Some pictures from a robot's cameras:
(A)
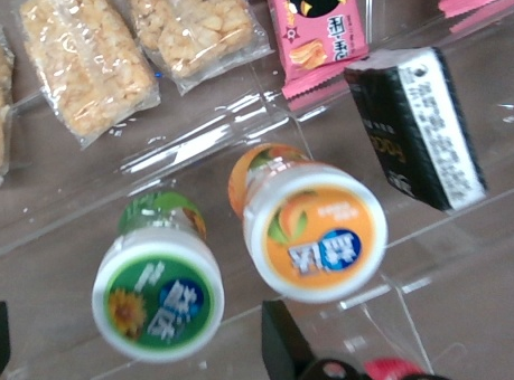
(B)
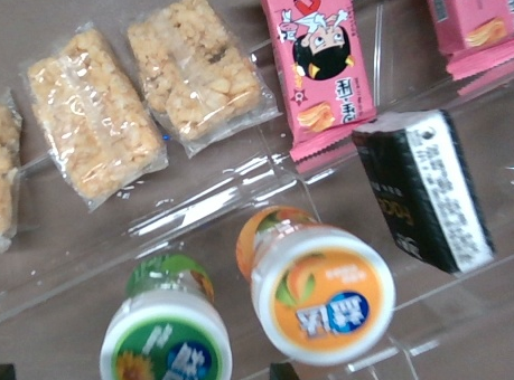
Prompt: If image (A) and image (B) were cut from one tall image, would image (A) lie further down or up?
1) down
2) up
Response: 1

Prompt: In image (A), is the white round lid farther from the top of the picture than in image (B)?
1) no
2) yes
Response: 1

